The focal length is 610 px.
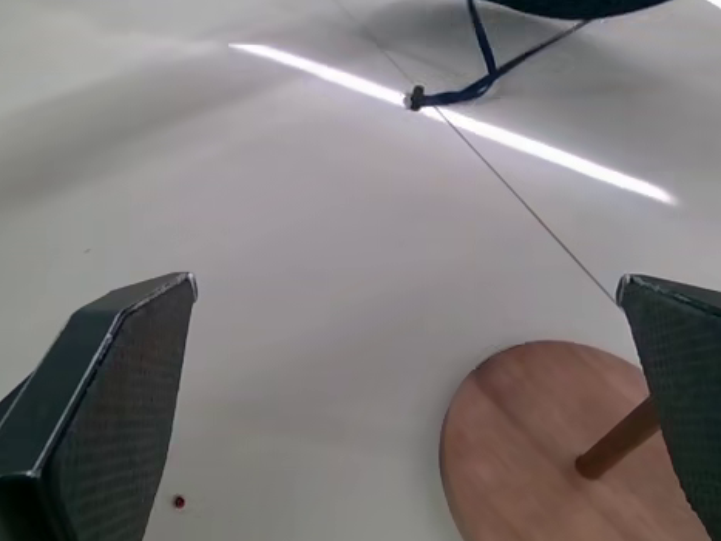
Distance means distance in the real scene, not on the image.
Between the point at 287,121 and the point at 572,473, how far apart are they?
0.953ft

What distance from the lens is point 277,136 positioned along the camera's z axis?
42.3cm

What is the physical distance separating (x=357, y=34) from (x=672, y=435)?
1.605ft

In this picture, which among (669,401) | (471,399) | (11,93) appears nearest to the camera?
(669,401)

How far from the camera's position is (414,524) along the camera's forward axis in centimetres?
27.6

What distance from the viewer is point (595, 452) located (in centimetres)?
28.2

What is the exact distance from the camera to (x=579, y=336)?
0.36 meters

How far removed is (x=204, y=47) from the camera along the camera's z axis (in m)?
0.48

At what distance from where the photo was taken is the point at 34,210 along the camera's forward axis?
0.35 metres

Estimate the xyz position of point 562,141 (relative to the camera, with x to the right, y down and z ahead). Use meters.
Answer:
(0.154, -0.099, 0.472)

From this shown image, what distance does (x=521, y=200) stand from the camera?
42.2cm

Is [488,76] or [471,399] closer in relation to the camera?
[471,399]

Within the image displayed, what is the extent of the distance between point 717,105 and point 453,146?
0.27 meters

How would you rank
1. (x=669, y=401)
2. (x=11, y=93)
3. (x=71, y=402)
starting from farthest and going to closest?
(x=11, y=93) > (x=669, y=401) > (x=71, y=402)

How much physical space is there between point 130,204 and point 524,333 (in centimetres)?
24.4

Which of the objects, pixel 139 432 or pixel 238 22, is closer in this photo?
pixel 139 432

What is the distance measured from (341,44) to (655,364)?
18.36 inches

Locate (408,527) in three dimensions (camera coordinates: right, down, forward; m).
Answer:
(0.021, 0.114, 0.275)

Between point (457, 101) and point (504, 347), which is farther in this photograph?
point (457, 101)

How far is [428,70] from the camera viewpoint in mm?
505

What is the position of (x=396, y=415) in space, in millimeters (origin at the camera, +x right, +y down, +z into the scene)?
(17, 71, 306)

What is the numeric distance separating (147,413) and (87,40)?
18.28 inches

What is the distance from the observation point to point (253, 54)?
0.48 metres
